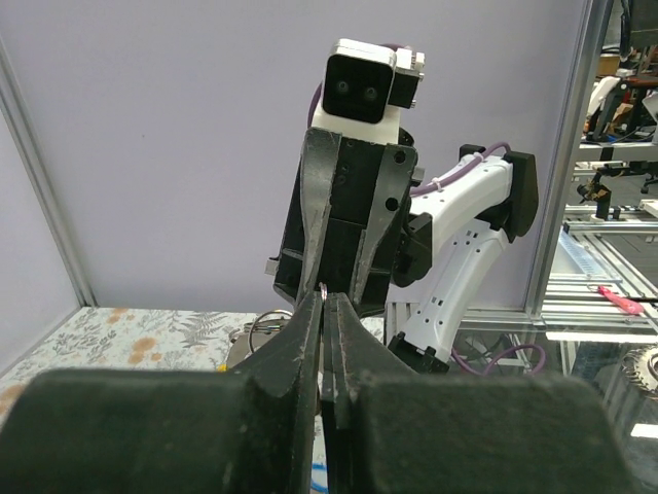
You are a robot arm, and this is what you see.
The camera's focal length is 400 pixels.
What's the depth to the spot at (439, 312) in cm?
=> 53
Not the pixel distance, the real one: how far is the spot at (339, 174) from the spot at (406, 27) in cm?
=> 52
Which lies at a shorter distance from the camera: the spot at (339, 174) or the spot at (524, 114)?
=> spot at (339, 174)
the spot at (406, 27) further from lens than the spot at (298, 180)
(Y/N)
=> Y.
